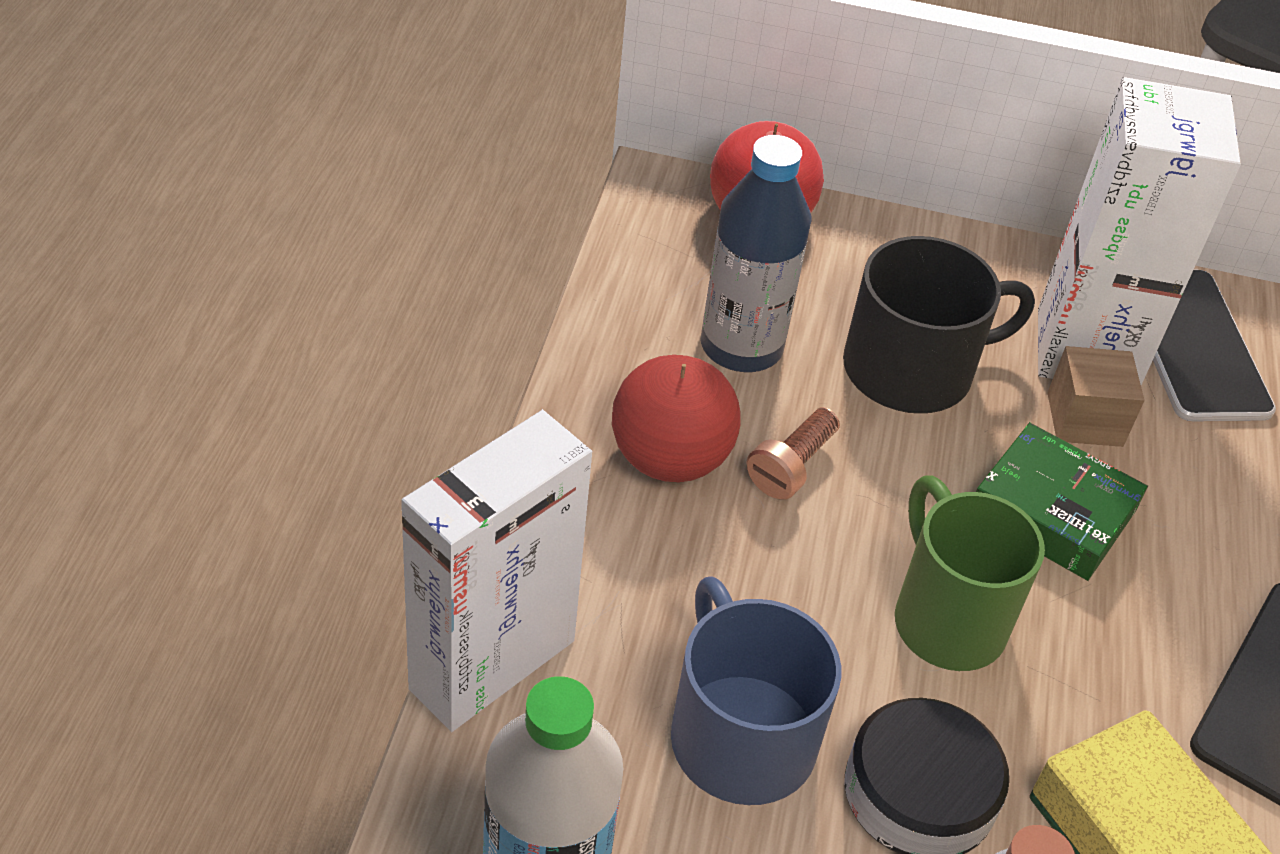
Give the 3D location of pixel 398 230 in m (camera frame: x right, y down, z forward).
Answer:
(-0.330, -0.268, 2.214)

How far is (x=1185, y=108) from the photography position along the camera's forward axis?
3.313ft

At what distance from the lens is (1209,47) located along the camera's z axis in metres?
1.901

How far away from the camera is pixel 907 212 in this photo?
4.065 feet

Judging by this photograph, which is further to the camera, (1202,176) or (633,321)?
(633,321)

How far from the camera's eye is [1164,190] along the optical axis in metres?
1.000

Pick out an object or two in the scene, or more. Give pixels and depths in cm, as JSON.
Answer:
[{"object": "mug", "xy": [930, 295], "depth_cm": 113.1}, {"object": "bolt", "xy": [790, 456], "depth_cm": 101.0}]

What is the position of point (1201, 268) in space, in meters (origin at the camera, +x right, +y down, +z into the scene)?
(0.424, -0.120, 1.224)

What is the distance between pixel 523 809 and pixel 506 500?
151 mm

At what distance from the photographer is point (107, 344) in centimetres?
202.4

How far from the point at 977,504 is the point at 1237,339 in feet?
1.095

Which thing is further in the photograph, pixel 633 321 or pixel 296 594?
pixel 296 594

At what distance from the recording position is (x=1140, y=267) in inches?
41.16

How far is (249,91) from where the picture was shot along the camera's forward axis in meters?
2.393

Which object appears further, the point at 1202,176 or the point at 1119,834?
the point at 1202,176

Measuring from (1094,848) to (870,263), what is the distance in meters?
0.405

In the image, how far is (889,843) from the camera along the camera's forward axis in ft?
2.838

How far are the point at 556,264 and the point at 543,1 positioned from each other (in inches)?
24.82
